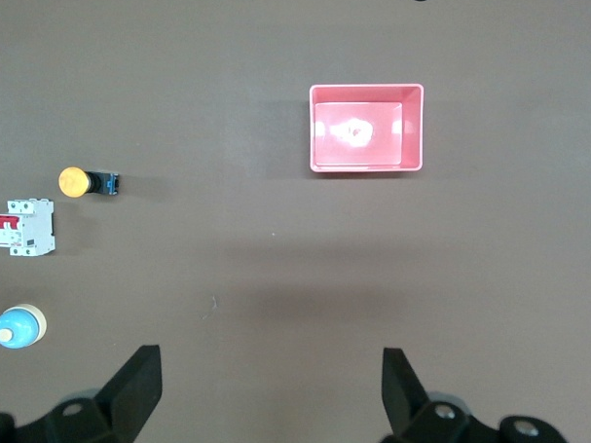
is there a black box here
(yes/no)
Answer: No.
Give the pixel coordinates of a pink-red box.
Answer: (367, 131)
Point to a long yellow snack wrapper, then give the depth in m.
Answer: No long yellow snack wrapper in this image.
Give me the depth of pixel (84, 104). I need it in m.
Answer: About 0.546 m.
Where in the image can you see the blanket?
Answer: Blanket not found.
